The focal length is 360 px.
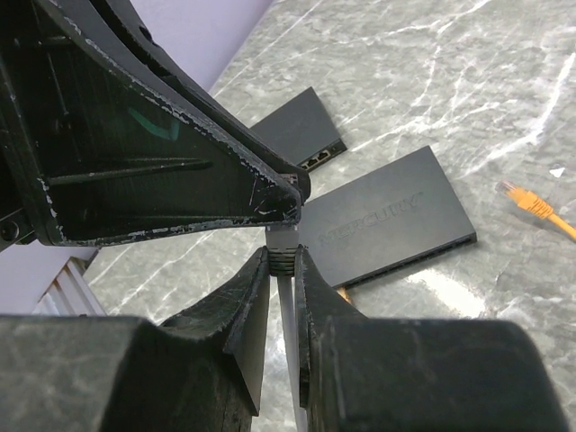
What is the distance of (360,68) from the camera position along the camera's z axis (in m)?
0.456

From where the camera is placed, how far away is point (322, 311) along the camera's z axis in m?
0.083

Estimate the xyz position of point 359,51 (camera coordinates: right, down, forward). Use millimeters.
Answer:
(86, -216, 468)

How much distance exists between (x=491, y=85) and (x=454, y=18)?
0.113 meters

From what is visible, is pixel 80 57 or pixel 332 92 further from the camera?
pixel 332 92

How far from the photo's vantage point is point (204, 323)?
0.244 feet

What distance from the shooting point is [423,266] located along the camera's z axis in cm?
32.5

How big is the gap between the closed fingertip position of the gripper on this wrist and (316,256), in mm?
208

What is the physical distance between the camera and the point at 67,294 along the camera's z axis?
0.567m

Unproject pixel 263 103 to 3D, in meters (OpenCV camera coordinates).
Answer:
(-0.046, -0.162, 0.521)

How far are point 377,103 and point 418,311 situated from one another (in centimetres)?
24.4

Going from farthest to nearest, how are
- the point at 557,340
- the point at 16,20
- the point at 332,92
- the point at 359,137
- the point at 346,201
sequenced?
1. the point at 332,92
2. the point at 359,137
3. the point at 346,201
4. the point at 557,340
5. the point at 16,20

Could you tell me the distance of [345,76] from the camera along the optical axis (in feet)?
1.520

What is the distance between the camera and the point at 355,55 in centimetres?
47.0

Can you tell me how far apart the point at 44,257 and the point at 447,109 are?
25.06 inches

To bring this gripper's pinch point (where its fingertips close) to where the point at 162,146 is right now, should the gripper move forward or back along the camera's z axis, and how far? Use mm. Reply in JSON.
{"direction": "back", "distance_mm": 36}

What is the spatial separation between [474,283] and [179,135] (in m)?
0.280

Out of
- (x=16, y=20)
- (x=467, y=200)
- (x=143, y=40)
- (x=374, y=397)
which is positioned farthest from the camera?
(x=467, y=200)

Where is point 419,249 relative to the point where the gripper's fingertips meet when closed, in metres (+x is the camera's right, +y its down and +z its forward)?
(0.115, 0.013, 0.159)

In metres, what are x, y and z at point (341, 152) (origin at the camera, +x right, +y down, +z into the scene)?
(0.055, -0.072, 0.418)

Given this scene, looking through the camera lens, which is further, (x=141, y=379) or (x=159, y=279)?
(x=159, y=279)

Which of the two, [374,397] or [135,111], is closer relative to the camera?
[374,397]

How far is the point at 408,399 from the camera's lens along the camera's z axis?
0.030 metres

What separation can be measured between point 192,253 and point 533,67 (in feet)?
1.450

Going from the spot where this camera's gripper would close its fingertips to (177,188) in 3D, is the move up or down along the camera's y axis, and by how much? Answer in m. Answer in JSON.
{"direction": "up", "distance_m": 0.027}

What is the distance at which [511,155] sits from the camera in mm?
325

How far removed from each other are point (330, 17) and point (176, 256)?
414mm
